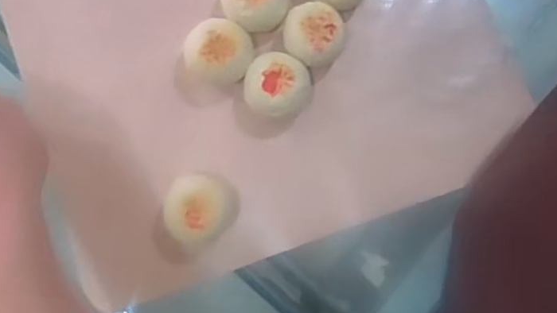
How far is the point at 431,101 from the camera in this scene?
480 mm

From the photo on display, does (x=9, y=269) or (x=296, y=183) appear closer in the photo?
(x=9, y=269)

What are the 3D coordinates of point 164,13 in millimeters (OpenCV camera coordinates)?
(-90, -112, 483)

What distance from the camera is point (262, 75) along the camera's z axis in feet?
1.447

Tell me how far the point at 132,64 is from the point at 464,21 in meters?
0.261

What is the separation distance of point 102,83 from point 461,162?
0.278 metres

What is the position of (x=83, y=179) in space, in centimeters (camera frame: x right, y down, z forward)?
(-14.4, 1.7, 45.6)

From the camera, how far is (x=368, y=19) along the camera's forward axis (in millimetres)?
493

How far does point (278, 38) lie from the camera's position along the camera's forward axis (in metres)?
0.480

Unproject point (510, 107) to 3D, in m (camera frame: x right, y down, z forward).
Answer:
(0.171, -0.037, 0.476)

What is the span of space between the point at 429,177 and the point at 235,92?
0.157 meters

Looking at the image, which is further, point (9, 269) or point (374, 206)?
point (374, 206)

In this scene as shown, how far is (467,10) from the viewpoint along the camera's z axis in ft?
1.629

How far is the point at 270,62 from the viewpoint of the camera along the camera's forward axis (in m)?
0.446

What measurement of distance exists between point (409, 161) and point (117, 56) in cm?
23.8

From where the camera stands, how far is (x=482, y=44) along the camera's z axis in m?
0.489

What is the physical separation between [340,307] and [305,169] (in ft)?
0.337

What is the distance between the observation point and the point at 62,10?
1.551ft

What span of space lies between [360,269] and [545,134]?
0.163 metres

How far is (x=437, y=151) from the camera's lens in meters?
0.476

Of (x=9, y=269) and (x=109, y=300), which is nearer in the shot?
(x=9, y=269)
